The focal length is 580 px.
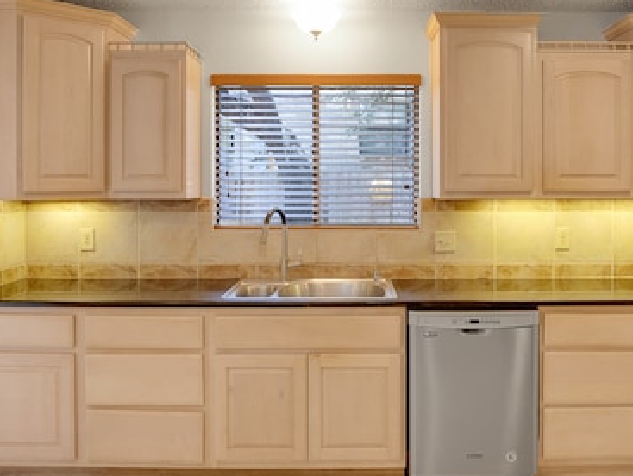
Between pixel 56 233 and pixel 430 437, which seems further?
pixel 56 233

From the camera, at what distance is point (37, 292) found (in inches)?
122

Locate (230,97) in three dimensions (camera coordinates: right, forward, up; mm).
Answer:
(-496, 3358, 826)

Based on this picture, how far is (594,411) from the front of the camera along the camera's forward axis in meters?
2.70

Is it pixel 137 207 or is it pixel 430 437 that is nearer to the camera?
pixel 430 437

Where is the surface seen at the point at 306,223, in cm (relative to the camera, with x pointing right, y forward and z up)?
(-5, 337, 9)

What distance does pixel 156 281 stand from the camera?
338cm

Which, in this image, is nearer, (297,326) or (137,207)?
(297,326)

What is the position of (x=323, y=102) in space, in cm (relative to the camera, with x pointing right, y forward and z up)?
(4, 331, 79)

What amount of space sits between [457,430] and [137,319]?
1.58 meters

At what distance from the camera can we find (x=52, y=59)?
2862 millimetres

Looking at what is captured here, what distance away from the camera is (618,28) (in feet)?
9.54

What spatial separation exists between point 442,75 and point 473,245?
3.33 ft

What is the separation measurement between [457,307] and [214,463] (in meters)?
1.34

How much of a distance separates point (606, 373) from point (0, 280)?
3109 mm

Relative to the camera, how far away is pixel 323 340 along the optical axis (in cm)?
276

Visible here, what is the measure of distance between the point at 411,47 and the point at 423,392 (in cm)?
188

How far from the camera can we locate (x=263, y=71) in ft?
10.8

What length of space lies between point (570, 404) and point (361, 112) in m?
1.87

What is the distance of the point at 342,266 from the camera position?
335cm

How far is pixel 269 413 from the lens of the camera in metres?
2.81
